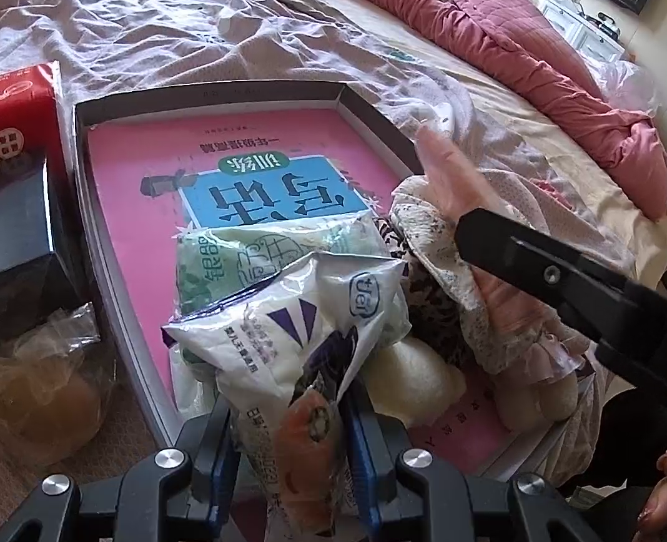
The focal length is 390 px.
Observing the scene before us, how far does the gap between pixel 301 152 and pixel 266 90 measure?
63 mm

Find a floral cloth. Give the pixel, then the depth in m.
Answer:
(431, 238), 0.156 m

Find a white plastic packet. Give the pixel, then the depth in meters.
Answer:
(300, 325), 0.096 meters

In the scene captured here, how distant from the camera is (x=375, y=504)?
0.069 m

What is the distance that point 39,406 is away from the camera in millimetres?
96

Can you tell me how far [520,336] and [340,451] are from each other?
8.8 centimetres

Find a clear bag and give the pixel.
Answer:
(37,400)

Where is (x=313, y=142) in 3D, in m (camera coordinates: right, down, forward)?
(-0.014, -0.098, 0.282)

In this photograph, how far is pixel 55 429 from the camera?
101 millimetres

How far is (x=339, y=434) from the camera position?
9.5 centimetres

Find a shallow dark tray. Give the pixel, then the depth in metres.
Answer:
(206, 91), 0.248 metres

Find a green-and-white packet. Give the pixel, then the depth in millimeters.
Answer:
[250,250], 131 millimeters

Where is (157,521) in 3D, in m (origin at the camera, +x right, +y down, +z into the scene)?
(-0.031, 0.046, 0.054)

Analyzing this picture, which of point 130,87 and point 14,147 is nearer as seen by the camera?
point 14,147

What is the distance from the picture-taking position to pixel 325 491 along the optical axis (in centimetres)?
8.8

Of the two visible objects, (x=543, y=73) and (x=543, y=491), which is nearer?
(x=543, y=491)

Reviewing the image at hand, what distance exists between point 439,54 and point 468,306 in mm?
716

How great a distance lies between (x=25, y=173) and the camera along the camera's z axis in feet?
0.393

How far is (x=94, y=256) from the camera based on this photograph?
0.438 feet

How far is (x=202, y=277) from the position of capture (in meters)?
0.126

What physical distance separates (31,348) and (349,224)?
4.83 inches

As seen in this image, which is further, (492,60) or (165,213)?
(492,60)
